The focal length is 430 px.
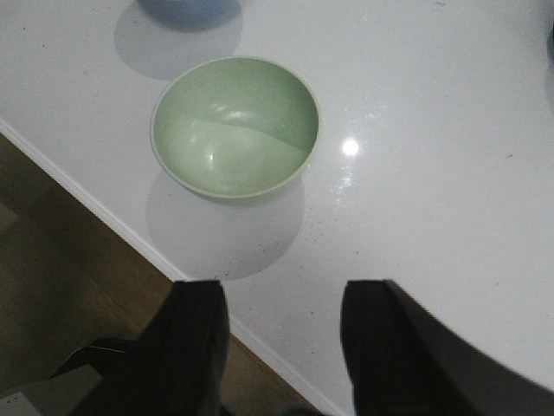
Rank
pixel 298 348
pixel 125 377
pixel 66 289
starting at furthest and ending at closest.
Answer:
pixel 66 289, pixel 298 348, pixel 125 377

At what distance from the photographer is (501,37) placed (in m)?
0.444

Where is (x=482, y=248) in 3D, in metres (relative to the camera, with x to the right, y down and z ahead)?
(0.168, 0.041, 0.347)

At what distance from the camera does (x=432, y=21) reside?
17.90 inches

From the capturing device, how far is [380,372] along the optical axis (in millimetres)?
80

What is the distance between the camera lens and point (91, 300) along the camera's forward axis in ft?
3.596

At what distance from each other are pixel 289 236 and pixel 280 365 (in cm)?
9.9

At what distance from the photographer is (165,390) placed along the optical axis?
7.5 cm

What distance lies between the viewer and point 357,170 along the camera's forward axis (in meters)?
0.379

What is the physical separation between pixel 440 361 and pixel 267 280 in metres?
0.267

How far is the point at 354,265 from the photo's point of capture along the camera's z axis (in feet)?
1.123

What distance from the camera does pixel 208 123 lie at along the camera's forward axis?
37.6 cm

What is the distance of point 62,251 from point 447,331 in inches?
48.43

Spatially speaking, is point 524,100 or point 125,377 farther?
point 524,100

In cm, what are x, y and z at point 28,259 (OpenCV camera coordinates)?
(-65.5, 16.4, 114.5)

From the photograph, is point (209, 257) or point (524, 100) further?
point (524, 100)

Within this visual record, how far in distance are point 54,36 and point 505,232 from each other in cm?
47.6

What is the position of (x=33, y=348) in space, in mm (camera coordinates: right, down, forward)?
(-587, 367, 1048)

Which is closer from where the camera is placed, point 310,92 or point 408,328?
point 408,328

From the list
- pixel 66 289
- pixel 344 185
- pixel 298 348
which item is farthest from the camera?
pixel 66 289

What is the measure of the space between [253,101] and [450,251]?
208mm

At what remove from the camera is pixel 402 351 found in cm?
8.4

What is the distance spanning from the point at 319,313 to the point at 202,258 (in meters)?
0.103
